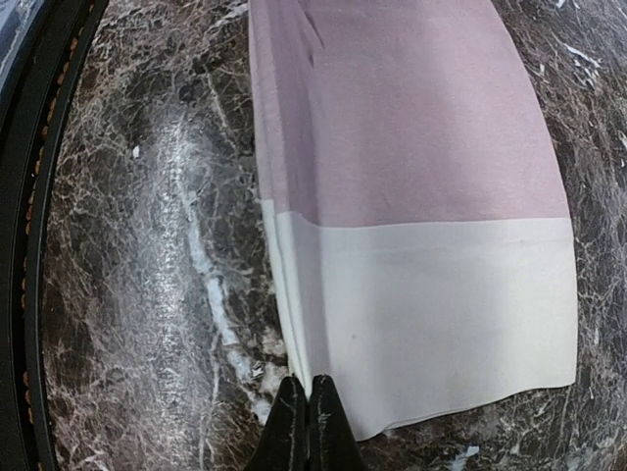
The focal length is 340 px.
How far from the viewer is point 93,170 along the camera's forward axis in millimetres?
120

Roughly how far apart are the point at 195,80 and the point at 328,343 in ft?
0.388

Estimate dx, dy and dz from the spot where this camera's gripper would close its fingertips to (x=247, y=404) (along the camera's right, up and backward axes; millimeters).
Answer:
(-20, -7, -13)

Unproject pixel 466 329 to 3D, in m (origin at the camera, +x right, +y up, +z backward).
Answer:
(0.056, -0.032, -0.104)

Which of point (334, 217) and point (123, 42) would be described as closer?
point (334, 217)

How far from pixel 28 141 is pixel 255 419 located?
16.0 cm

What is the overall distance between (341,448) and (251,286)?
0.065 metres

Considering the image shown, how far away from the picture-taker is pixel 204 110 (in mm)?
128

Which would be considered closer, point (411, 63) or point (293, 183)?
point (293, 183)

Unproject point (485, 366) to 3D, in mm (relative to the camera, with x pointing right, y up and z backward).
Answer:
(66, -47, -103)

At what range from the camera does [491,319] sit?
10.5 centimetres

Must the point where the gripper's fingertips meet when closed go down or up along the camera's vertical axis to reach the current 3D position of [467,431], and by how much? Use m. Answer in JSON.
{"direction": "down", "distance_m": 0.027}

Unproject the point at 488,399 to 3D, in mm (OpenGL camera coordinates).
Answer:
(72, -64, -107)

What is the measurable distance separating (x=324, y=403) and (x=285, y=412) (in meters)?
0.011

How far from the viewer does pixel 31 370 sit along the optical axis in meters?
0.101

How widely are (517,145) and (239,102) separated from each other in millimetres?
119

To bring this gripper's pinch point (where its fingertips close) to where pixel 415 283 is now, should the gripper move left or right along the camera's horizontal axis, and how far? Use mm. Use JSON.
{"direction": "right", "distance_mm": 36}

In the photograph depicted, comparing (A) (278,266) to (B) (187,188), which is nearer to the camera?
(A) (278,266)

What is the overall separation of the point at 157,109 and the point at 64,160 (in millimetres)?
48

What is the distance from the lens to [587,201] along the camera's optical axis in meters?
0.134

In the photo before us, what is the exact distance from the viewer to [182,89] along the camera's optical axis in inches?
5.09

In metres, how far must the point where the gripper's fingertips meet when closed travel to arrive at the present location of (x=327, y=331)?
0.025

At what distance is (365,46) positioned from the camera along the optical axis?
123 millimetres

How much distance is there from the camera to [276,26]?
4.49 inches

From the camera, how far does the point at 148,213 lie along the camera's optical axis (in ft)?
0.386
